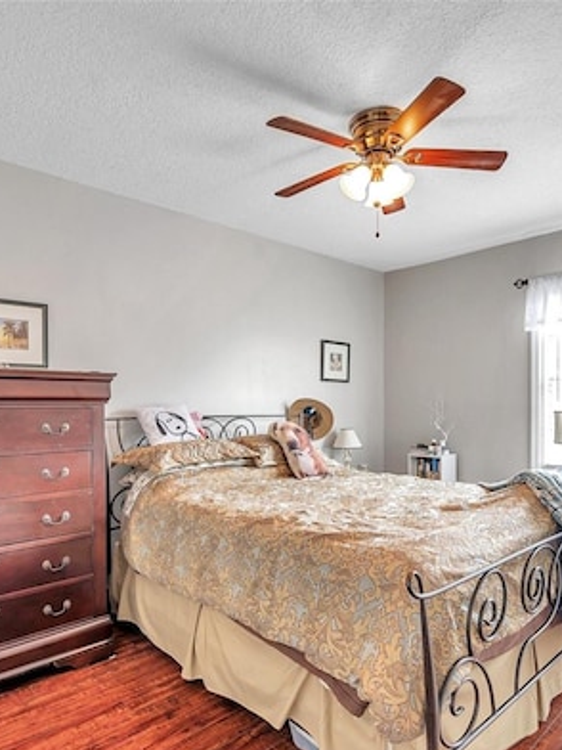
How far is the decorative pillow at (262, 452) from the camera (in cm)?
335.0
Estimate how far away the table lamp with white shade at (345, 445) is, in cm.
462.1
